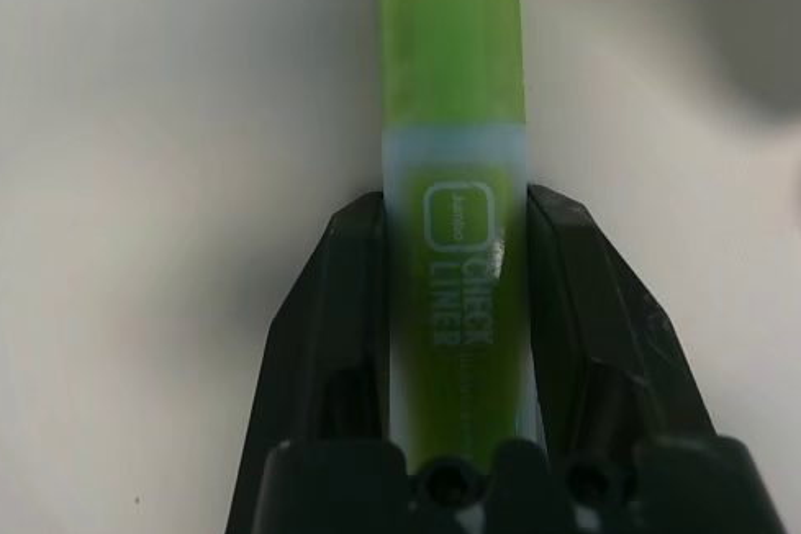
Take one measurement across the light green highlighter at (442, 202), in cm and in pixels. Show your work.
Real size ≈ 2.2 cm
Opposite edges: (386, 204), (525, 200)
Size in pixels = √((525 − 386)² + (204 − 200)²) = 139 px
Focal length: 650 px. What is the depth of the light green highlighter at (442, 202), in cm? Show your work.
Depth = focal length × real size ÷ size in pixels = 650 × 2.2 ÷ 139 = 10.3 cm
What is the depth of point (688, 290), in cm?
11.5
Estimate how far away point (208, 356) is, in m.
0.118
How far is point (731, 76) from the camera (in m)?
0.113
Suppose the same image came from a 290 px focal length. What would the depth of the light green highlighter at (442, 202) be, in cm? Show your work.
Depth = focal length × real size ÷ size in pixels = 290 × 2.2 ÷ 139 = 4.6 cm
